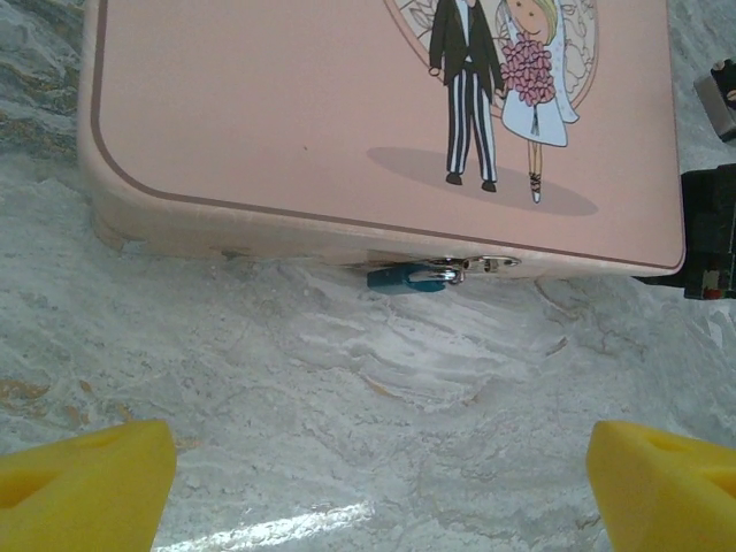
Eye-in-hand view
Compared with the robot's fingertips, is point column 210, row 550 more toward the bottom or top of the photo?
bottom
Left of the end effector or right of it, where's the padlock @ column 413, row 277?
right
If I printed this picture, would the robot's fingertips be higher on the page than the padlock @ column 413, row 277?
no
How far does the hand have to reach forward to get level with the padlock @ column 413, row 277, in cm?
approx. 9.3 cm
